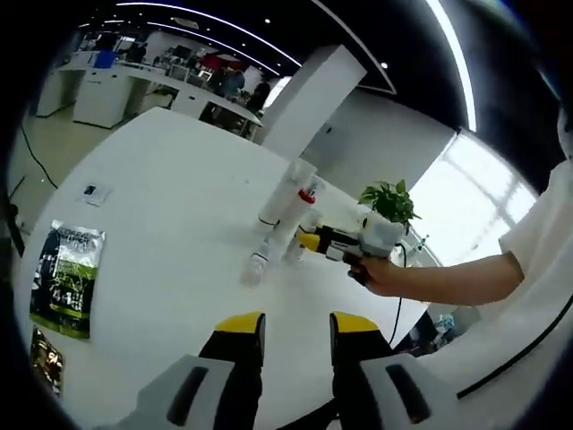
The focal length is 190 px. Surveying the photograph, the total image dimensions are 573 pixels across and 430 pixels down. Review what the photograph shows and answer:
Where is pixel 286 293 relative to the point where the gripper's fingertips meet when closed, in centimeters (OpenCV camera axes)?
(-1.4, 6.9, 20.5)

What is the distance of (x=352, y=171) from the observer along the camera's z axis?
290.4 cm

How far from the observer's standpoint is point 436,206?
6.357ft

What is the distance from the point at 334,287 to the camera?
1.429 feet

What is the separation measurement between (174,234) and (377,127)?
333.6 cm

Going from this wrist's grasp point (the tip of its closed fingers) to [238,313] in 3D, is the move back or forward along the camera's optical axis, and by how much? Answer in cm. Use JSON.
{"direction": "forward", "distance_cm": 11.7}

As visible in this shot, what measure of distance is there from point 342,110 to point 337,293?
383.5 centimetres

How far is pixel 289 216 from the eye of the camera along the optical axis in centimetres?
41.3

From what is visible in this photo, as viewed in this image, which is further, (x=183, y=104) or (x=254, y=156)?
(x=183, y=104)

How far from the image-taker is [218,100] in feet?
6.344

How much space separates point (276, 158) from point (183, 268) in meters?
0.950

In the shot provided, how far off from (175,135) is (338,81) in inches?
107.35

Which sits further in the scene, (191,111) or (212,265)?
(191,111)

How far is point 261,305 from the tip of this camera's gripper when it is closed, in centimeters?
17.6

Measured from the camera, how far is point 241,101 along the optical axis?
273.6 centimetres

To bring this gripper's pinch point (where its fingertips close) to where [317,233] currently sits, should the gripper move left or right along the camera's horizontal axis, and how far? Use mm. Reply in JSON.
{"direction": "right", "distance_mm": 47}

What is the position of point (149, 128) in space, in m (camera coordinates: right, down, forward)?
(-0.502, -0.342, 0.441)

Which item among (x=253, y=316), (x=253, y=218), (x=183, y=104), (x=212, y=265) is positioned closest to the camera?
(x=253, y=316)

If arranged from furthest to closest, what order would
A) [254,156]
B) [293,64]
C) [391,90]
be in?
1. [293,64]
2. [391,90]
3. [254,156]

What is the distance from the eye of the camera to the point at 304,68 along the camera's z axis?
2.200 m

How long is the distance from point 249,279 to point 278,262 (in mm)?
95

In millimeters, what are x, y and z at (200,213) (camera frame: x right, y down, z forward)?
(-187, -28, 344)

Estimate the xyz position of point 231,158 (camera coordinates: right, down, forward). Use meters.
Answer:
(-0.240, -0.262, 0.654)

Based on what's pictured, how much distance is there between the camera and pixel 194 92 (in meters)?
1.641

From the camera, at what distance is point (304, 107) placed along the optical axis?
7.786 feet

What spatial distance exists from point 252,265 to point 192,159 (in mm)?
385

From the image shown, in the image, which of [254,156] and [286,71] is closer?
[254,156]
